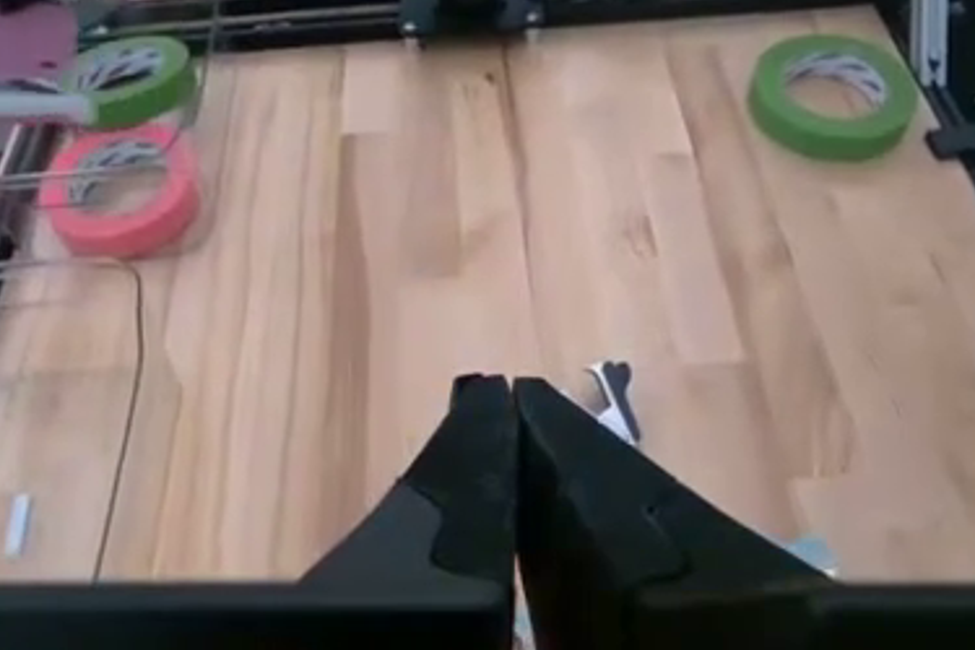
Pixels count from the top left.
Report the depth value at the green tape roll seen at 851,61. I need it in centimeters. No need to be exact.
68 cm
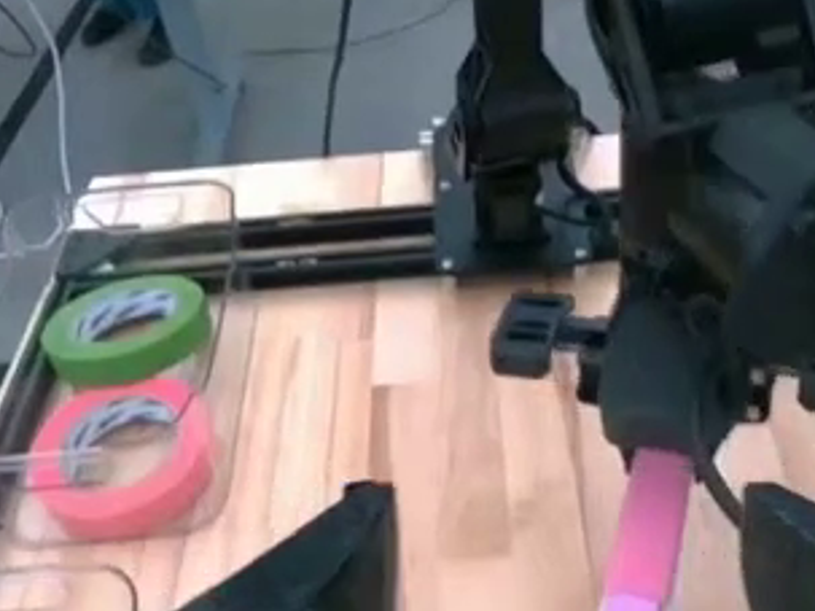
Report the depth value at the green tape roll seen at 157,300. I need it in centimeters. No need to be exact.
68 cm
